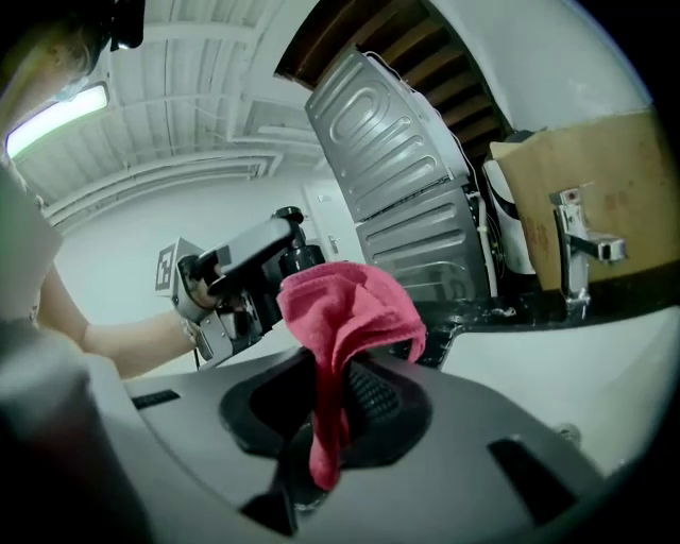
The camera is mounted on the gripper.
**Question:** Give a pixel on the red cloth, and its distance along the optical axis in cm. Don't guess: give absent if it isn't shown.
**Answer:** (345, 309), 10.4 centimetres

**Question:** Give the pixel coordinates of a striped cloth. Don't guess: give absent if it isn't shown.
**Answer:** absent

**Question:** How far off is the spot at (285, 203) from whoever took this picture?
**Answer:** about 214.9 centimetres

